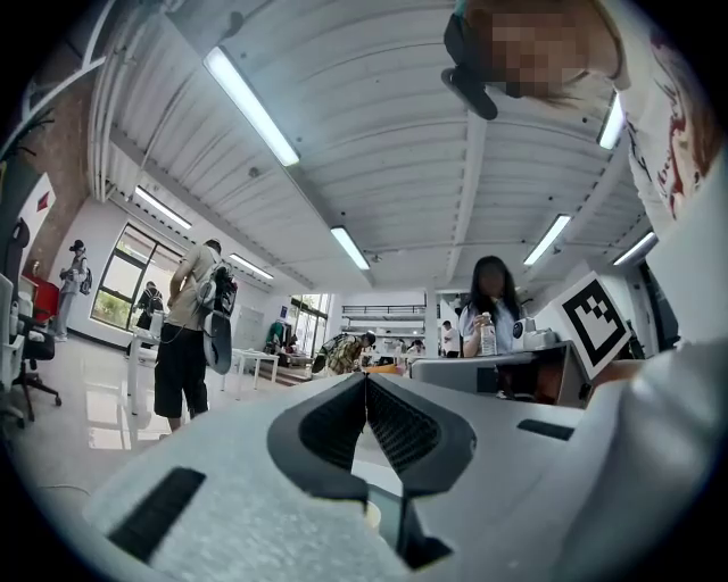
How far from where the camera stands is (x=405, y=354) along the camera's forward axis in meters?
3.30

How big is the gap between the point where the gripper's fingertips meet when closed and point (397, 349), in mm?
3516

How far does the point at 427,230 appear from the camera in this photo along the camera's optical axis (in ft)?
8.33

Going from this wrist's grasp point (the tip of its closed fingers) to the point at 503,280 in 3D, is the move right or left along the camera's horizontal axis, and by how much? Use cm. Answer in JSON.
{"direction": "right", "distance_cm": 84.3}

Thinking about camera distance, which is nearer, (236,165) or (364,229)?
(236,165)

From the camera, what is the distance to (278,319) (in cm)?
516.0

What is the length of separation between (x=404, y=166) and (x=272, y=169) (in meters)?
1.55

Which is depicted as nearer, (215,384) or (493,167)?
(493,167)

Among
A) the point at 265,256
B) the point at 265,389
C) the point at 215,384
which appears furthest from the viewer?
the point at 265,256

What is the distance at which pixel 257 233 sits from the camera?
288.4 centimetres

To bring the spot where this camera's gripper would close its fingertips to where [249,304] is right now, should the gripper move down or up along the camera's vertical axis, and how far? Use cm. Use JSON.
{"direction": "down", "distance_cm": 36.1}

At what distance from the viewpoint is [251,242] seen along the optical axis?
122.12 inches

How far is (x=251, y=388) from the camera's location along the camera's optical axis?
2.69 metres

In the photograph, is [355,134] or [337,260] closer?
[355,134]

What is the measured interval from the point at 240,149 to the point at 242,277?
3.67 m

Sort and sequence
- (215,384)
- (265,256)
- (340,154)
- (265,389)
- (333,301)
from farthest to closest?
(333,301)
(265,256)
(265,389)
(215,384)
(340,154)

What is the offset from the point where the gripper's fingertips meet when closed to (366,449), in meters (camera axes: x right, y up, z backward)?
(0.034, -1.620, -1.298)

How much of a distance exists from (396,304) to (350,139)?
3.66 m

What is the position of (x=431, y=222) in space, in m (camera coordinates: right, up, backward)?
(1.024, 1.003, -2.365)

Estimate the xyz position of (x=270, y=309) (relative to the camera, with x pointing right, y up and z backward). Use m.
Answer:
(-2.858, -0.628, -4.926)

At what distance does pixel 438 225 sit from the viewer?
2402 millimetres

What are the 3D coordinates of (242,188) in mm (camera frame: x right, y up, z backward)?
(-1675, 1421, -1912)

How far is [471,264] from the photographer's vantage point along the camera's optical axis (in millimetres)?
3287

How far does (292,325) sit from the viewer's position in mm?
4845

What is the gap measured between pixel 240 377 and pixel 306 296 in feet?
10.11

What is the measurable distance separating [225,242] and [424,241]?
406.2 centimetres

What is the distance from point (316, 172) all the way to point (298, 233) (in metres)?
1.33
